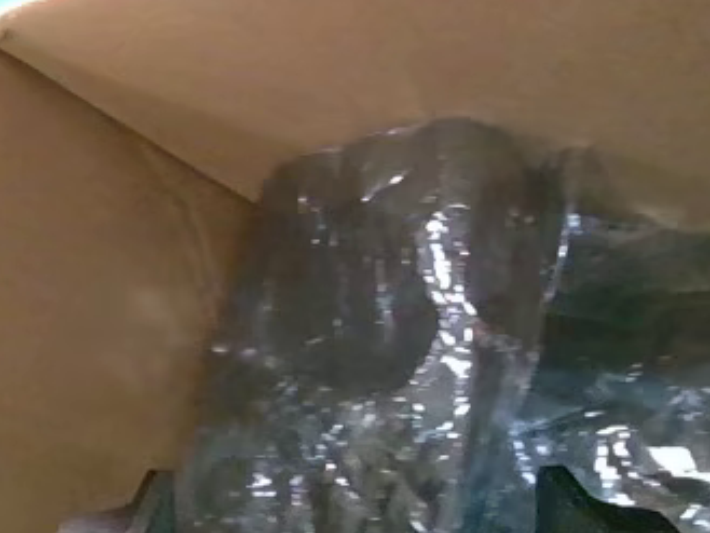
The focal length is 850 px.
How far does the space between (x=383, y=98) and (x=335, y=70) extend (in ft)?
0.052

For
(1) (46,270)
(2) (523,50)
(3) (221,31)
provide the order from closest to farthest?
1. (2) (523,50)
2. (3) (221,31)
3. (1) (46,270)

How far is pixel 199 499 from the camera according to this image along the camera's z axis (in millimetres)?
281

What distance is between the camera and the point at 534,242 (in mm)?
241

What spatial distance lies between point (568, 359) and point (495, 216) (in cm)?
4.9

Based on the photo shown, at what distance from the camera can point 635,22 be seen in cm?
16.3

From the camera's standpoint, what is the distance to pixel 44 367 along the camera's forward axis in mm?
265

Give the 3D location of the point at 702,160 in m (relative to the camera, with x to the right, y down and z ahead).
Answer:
(0.085, -0.026, 0.207)

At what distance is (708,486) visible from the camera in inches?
8.77

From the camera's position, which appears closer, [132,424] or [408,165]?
[408,165]

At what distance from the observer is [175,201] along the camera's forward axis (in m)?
0.301

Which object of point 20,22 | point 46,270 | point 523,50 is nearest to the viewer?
point 523,50

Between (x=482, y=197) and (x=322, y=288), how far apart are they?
0.065m

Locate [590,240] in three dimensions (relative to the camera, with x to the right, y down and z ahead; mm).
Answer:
(70, -8, 256)

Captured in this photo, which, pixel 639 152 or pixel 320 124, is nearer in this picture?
pixel 639 152

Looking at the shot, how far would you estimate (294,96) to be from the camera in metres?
0.235

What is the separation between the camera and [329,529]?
0.818 feet

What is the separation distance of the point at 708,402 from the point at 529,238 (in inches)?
2.46

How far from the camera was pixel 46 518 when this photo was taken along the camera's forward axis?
0.267 m

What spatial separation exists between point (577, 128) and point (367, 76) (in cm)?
5.4

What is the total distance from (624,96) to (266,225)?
0.142 meters

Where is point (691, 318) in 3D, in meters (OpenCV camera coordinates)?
(0.092, 0.014, 0.238)

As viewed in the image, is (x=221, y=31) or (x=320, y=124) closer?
(x=221, y=31)
